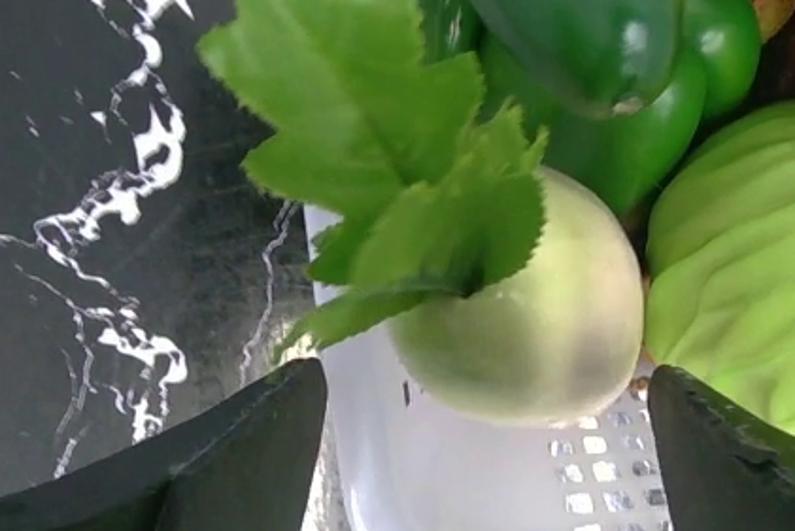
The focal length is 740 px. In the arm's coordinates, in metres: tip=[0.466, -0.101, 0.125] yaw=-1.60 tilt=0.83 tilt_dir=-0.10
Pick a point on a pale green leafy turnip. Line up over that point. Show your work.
Pale green leafy turnip: pixel (524, 314)
Spot straight below the gripper: (488, 387)
Error right in the image: about 0.005 m
Error up in the image: about 0.016 m
Image right, in the arm's axes = (cos(yaw), sin(yaw)) = (cos(-1.60), sin(-1.60)) = (-0.029, -1.000)
Image up, in the arm's axes = (-sin(yaw), cos(yaw)) = (1.000, -0.029)
Move = error right * image right + error up * image up = 0.005 * (-0.029, -1.000) + 0.016 * (1.000, -0.029) = (0.016, -0.005) m
Target = tip + move = (0.466, -0.101) + (0.016, -0.005) = (0.482, -0.106) m
Distance to move = sqrt(0.016^2 + (-0.005)^2) = 0.017 m
Already lined up (within 0.02 m)? 0.017 < 0.02, so yes
